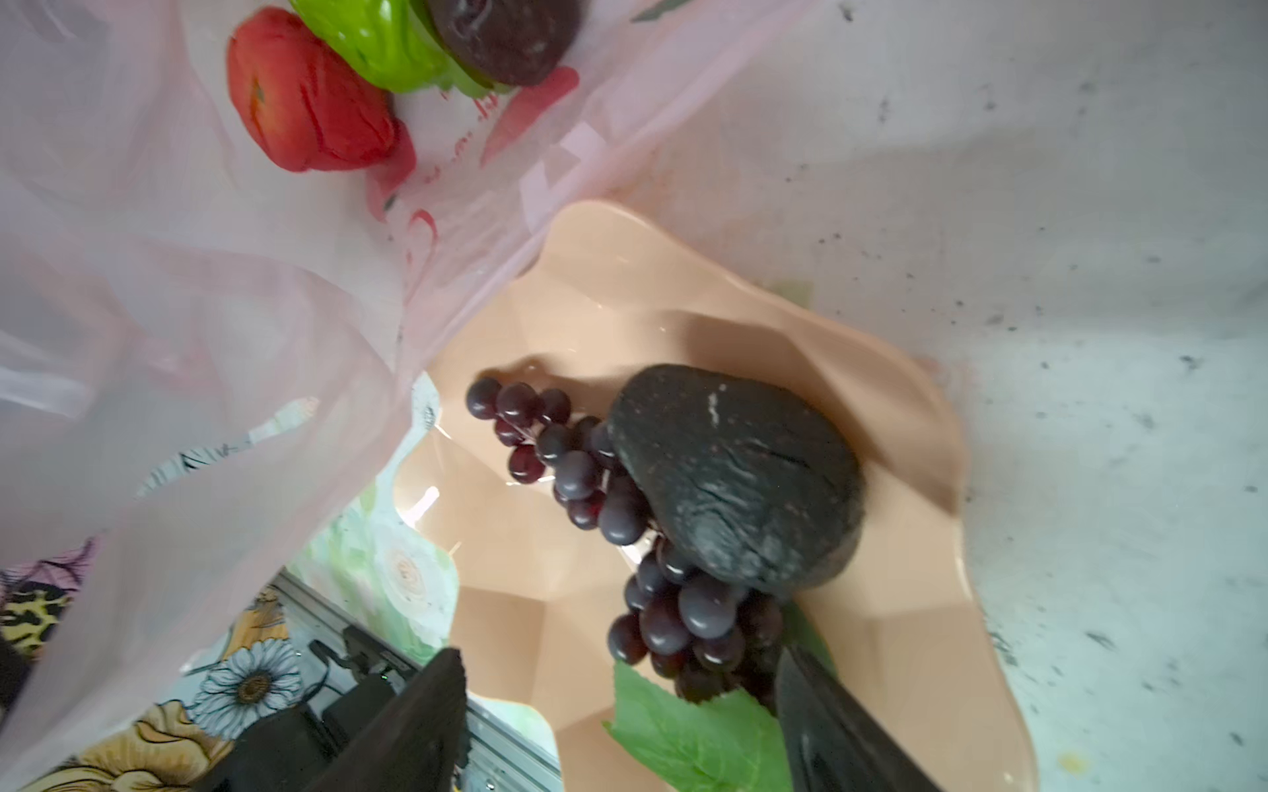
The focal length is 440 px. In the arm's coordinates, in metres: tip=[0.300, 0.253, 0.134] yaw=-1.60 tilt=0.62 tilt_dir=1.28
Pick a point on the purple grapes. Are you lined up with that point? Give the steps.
Purple grapes: pixel (618, 507)
Going straight down, the gripper lands at: (698, 568)
Error right in the picture ≈ -0.040 m
Error up in the picture ≈ -0.002 m
Picture right, in the arm's axes = (cos(yaw), sin(yaw)) = (cos(-1.60), sin(-1.60)) = (-0.029, -1.000)
Picture up, in the arm's axes = (-sin(yaw), cos(yaw)) = (1.000, -0.029)
Move = error right · picture right + error up · picture up = -0.040 · (-0.029, -1.000) + (-0.002) · (1.000, -0.029) = (-0.001, 0.040) m
Target = tip + move = (0.300, 0.253) + (-0.001, 0.040) = (0.299, 0.293) m
Length of the move = √((-0.001)² + 0.040²) = 0.040 m
Lined up (within 0.02 m)? 0.040 ≥ 0.02, so no
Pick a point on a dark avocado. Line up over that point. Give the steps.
Dark avocado: pixel (734, 480)
Going straight down, the gripper lands at: (698, 568)
Error right in the picture ≈ 0.008 m
Error up in the picture ≈ 0.027 m
Picture right, in the arm's axes = (cos(yaw), sin(yaw)) = (cos(-1.60), sin(-1.60)) = (-0.029, -1.000)
Picture up, in the arm's axes = (-sin(yaw), cos(yaw)) = (1.000, -0.029)
Move = error right · picture right + error up · picture up = 0.008 · (-0.029, -1.000) + 0.027 · (1.000, -0.029) = (0.027, -0.009) m
Target = tip + move = (0.300, 0.253) + (0.027, -0.009) = (0.327, 0.244) m
Length of the move = √(0.027² + (-0.009)²) = 0.028 m
Already lined up (within 0.02 m)? 0.028 ≥ 0.02, so no
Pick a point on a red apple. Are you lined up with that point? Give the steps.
Red apple: pixel (309, 96)
Going straight down, the gripper lands at: (698, 568)
Error right in the picture ≈ -0.231 m
Error up in the picture ≈ 0.152 m
Picture right, in the arm's axes = (cos(yaw), sin(yaw)) = (cos(-1.60), sin(-1.60)) = (-0.029, -1.000)
Picture up, in the arm's axes = (-sin(yaw), cos(yaw)) = (1.000, -0.029)
Move = error right · picture right + error up · picture up = -0.231 · (-0.029, -1.000) + 0.152 · (1.000, -0.029) = (0.159, 0.227) m
Target = tip + move = (0.300, 0.253) + (0.159, 0.227) = (0.459, 0.480) m
Length of the move = √(0.159² + 0.227²) = 0.277 m
Lined up (within 0.02 m)? 0.277 ≥ 0.02, so no
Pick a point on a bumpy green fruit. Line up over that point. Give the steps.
Bumpy green fruit: pixel (377, 41)
Going straight down, the gripper lands at: (698, 568)
Error right in the picture ≈ -0.171 m
Error up in the picture ≈ 0.162 m
Picture right, in the arm's axes = (cos(yaw), sin(yaw)) = (cos(-1.60), sin(-1.60)) = (-0.029, -1.000)
Picture up, in the arm's axes = (-sin(yaw), cos(yaw)) = (1.000, -0.029)
Move = error right · picture right + error up · picture up = -0.171 · (-0.029, -1.000) + 0.162 · (1.000, -0.029) = (0.167, 0.166) m
Target = tip + move = (0.300, 0.253) + (0.167, 0.166) = (0.467, 0.419) m
Length of the move = √(0.167² + 0.166²) = 0.235 m
Already lined up (within 0.02 m)? 0.235 ≥ 0.02, so no
